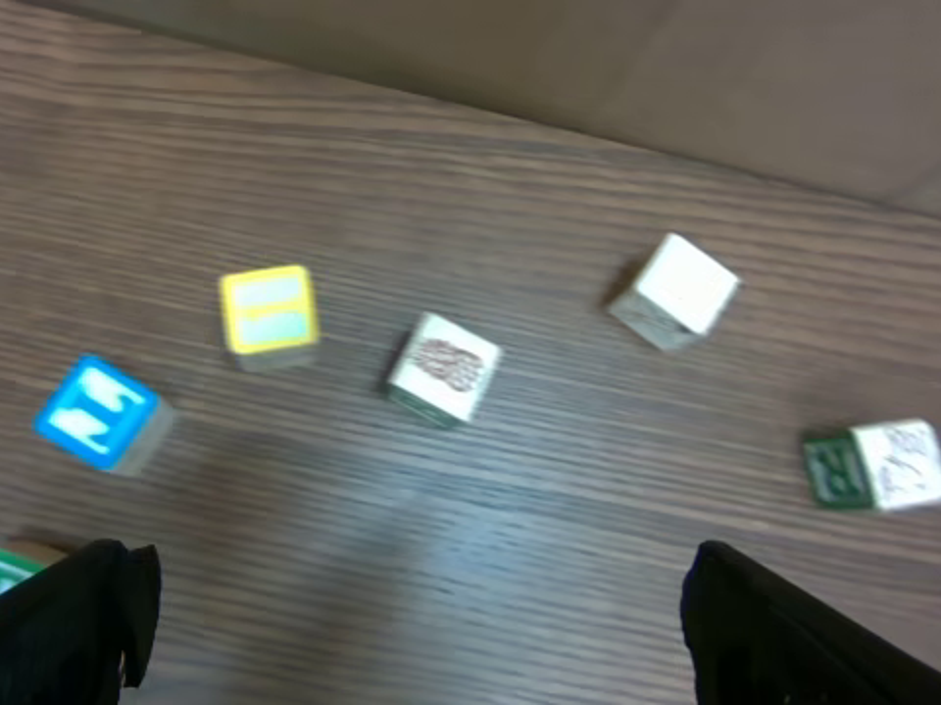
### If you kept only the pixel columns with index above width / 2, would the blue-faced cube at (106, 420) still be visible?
no

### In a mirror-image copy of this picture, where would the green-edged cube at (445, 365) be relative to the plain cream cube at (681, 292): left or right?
right

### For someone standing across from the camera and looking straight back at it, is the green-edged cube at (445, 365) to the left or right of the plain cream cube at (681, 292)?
right

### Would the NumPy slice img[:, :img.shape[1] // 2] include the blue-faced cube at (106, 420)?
yes

